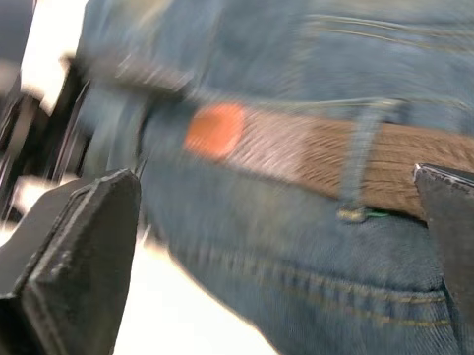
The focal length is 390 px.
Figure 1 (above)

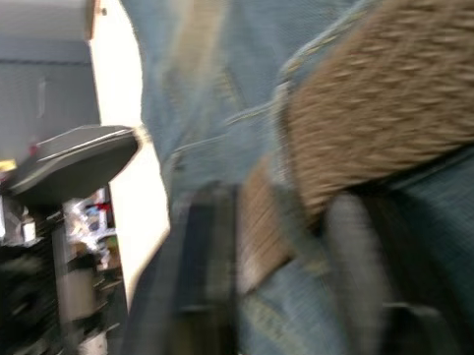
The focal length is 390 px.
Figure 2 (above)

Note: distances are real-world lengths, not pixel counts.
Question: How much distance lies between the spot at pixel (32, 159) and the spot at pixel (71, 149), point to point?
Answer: 0.015 m

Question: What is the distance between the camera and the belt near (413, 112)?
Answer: 0.072 m

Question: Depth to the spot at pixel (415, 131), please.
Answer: 0.073 m

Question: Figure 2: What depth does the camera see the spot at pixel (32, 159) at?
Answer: 0.158 m

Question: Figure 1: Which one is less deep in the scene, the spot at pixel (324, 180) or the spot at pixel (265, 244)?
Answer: the spot at pixel (324, 180)

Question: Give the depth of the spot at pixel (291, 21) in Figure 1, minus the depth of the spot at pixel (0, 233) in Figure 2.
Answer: 0.067 m

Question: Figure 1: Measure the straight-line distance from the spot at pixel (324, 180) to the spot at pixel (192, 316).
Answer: 0.138 m

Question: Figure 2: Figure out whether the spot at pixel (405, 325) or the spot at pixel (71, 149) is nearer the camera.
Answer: the spot at pixel (405, 325)

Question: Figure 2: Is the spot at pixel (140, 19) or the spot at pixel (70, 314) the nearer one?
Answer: the spot at pixel (70, 314)

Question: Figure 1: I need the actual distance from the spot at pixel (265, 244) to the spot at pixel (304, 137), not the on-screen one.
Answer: 0.059 m

